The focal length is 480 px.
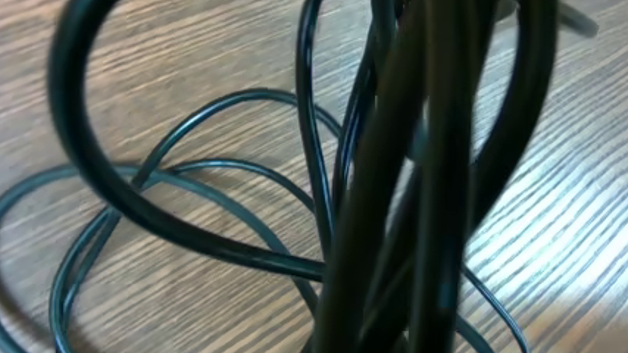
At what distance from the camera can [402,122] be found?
0.200 feet

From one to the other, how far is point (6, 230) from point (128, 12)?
8.2 centimetres

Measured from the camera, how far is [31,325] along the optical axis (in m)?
0.162

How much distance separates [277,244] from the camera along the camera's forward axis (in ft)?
0.631

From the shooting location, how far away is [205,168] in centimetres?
18.2

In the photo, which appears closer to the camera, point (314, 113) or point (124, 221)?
point (124, 221)

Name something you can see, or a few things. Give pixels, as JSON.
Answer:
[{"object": "cables", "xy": [443, 99]}]

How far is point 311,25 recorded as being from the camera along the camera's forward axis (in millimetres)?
198

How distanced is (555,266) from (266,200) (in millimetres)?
172

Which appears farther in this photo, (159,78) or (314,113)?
(314,113)

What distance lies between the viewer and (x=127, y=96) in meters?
0.172

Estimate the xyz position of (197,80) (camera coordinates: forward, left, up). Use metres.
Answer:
(0.181, 0.042, 0.036)

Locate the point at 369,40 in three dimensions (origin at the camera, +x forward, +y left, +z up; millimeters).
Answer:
(199, -24, 57)

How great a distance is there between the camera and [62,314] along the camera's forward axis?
0.164m

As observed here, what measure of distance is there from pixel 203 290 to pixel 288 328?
0.126 ft

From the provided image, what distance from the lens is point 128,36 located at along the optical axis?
172mm

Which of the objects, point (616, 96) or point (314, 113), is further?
point (616, 96)

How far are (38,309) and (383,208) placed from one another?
14.5 cm
